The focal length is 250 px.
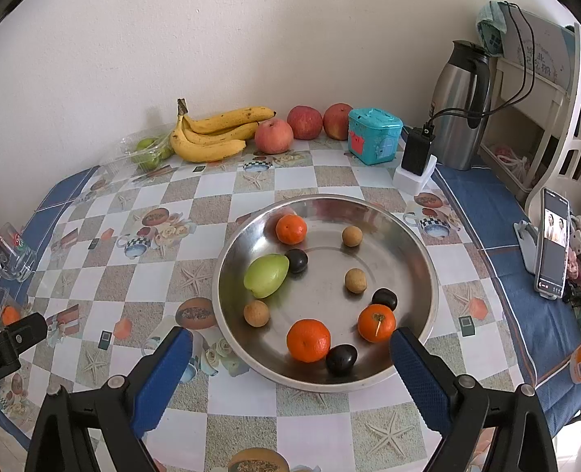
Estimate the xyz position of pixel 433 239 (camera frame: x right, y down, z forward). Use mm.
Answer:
(196, 1, 304)

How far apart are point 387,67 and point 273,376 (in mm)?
610

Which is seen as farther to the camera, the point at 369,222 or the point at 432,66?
the point at 432,66

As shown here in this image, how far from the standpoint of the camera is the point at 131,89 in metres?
0.444

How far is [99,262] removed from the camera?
314 mm

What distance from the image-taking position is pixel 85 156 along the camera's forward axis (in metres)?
0.540

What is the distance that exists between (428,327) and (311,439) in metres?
0.146

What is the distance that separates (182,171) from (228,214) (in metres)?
0.178

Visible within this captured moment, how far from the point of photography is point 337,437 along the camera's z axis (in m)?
0.162

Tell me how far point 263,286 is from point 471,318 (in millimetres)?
242

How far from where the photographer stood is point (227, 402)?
18.9 cm

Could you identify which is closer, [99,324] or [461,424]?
[461,424]

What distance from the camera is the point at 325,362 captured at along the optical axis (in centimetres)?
20.8

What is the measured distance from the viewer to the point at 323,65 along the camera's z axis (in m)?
0.451

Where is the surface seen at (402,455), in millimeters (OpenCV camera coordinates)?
(101, 191, 140)

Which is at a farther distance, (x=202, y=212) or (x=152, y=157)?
(x=152, y=157)

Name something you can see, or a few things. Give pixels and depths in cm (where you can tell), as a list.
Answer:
- table [225, 420]: 17.7 cm
- steel dish [421, 240]

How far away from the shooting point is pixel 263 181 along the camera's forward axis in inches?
15.71
